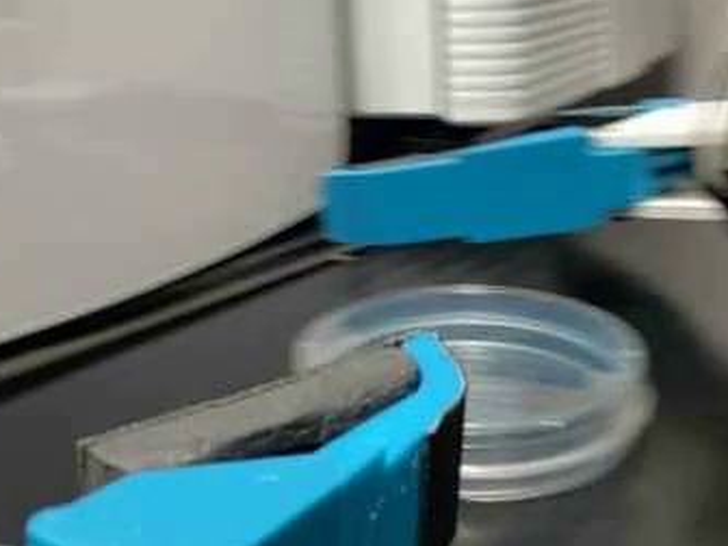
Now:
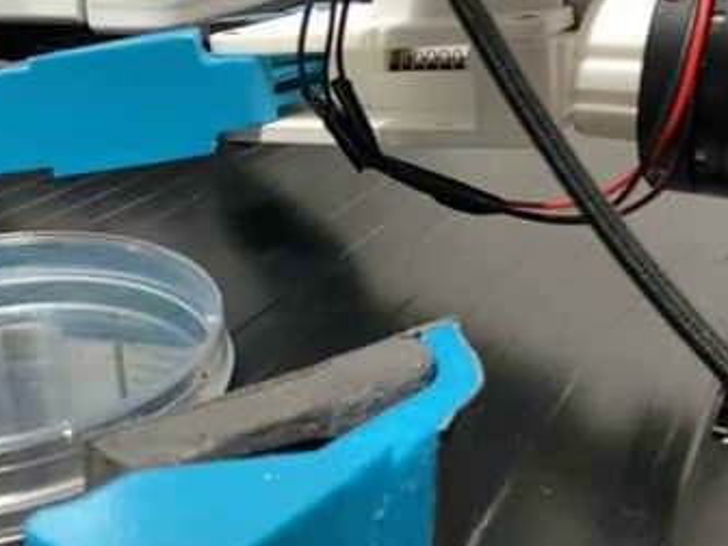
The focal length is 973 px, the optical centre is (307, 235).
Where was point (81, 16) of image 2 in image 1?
[435, 112]
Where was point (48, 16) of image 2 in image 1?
[411, 112]
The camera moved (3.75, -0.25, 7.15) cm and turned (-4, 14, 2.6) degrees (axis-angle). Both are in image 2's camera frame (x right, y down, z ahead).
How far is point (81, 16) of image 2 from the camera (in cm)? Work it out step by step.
In image 1: (435, 112)
Lens distortion: small
With the camera's turn undone = (435, 112) rotated by (4, -14, -2.6) degrees = (189, 42)
Shift in x = 189 - 81 = 108 px
Pixels from centre = 189 - 307 = -118 px
Depth = (focal length × move right - pixels from centre × move ahead) / shift = (973 × 3.75 - (-118) × 7.15) / 108 = (3648.75 - (-843.7)) / 108 = 4492.45 / 108 = 41.6 cm
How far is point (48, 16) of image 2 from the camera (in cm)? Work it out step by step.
In image 1: (411, 112)
Lens distortion: small
With the camera's turn undone = (411, 112) rotated by (4, -14, -2.6) degrees = (164, 42)
Shift in x = 164 - 48 = 116 px
Pixels from centre = 164 - 307 = -143 px
Depth = (focal length × move right - pixels from centre × move ahead) / shift = (973 × 3.75 - (-143) × 7.15) / 116 = (3648.75 - (-1022.45)) / 116 = 4671.2 / 116 = 40.3 cm
